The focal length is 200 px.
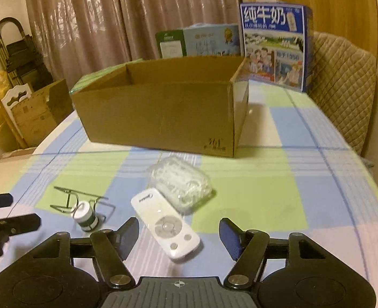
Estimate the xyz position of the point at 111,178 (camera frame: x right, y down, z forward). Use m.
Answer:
(-0.133, 0.040, 0.329)

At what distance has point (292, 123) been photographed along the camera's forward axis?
400 mm

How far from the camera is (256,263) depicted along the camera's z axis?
6.4cm

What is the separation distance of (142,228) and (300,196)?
0.217 meters

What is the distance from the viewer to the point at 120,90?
0.318 m

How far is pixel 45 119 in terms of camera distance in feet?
3.397

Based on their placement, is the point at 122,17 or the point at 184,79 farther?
the point at 122,17

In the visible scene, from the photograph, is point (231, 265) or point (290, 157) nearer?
point (231, 265)

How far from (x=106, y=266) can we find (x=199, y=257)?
0.526ft

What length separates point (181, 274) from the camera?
7.17 inches

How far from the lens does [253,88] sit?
0.577m

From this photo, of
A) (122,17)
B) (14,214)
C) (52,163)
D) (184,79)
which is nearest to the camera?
(14,214)

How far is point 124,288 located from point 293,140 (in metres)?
0.381

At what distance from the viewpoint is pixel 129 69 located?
521mm

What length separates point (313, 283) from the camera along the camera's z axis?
46 millimetres

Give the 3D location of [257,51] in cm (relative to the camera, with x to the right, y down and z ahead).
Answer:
(22.7, -34.2, 57.5)

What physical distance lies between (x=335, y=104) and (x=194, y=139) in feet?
2.164
